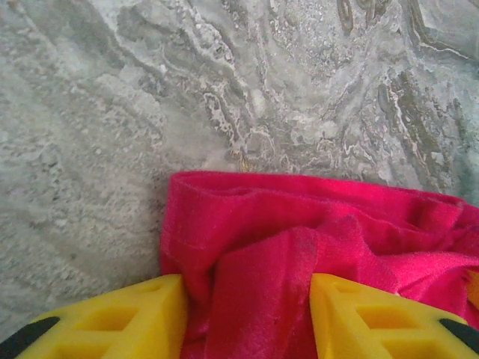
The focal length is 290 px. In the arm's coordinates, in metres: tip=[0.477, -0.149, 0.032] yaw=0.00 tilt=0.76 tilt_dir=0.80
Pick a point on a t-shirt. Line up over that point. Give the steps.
T-shirt: at (299, 217)
Going straight down, the gripper lands at: (247, 290)
Offset right in the picture ≈ 0.018 m
Offset up in the picture ≈ 0.022 m
Picture right, in the arm's axes = (cos(yaw), sin(yaw)) = (cos(0.00), sin(0.00)) = (1.000, 0.000)
Picture up, in the arm's axes = (-sin(yaw), cos(yaw)) = (0.000, 1.000)
Move = offset right × picture right + offset up × picture up = 0.018 × (1.000, 0.000) + 0.022 × (0.000, 1.000) = (0.018, 0.022) m
New position = tip + move = (0.477, -0.149) + (0.018, 0.022) = (0.495, -0.127) m
Distance to move = √(0.018² + 0.022²) = 0.028 m
Lined up to begin with (within 0.02 m)? 0.028 ≥ 0.02, so no
